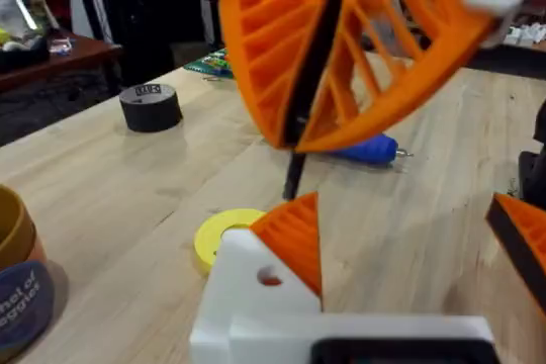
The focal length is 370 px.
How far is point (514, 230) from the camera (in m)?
0.180
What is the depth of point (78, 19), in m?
2.661
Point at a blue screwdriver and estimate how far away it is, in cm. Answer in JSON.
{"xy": [376, 152], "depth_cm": 50.6}
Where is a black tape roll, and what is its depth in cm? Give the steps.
Pixel: (150, 100)
Opposite edges: (125, 114), (177, 100)
Span in pixels = √((177 - 125)² + (114 - 100)²) = 54 px
True span ≈ 8.2 cm
Distance = focal length · true span / span in pixels = 370 · 8.2 / 54 = 56.2 cm
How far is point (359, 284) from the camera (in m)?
0.357
